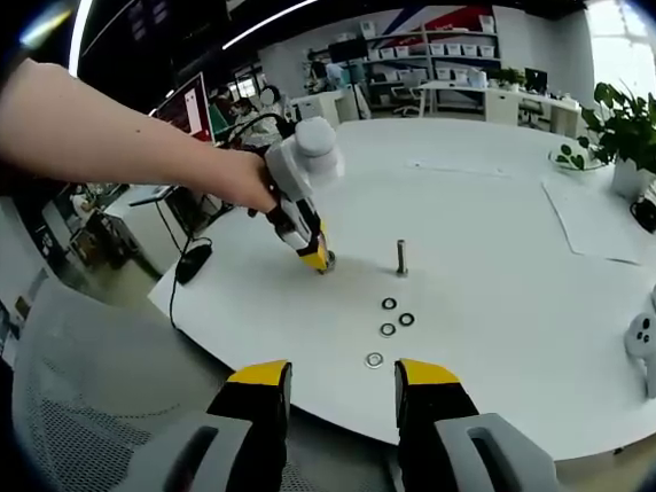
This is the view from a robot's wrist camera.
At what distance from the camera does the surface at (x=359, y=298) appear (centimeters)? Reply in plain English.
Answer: The z-distance from the camera to the surface at (x=359, y=298) is 32.0 centimetres.
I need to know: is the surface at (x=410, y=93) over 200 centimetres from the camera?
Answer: yep
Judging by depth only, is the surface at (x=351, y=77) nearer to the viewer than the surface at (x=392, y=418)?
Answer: nope
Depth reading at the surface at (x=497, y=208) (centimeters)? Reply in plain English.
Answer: The depth of the surface at (x=497, y=208) is 38.2 centimetres.
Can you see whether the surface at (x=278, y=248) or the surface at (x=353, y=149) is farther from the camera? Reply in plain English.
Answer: Comparing how far the surface at (x=278, y=248) and the surface at (x=353, y=149) are from the camera, the farther is the surface at (x=353, y=149).
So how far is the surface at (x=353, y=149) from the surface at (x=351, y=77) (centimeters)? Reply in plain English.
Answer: A straight line from the surface at (x=353, y=149) to the surface at (x=351, y=77) would be 363.7 centimetres long.
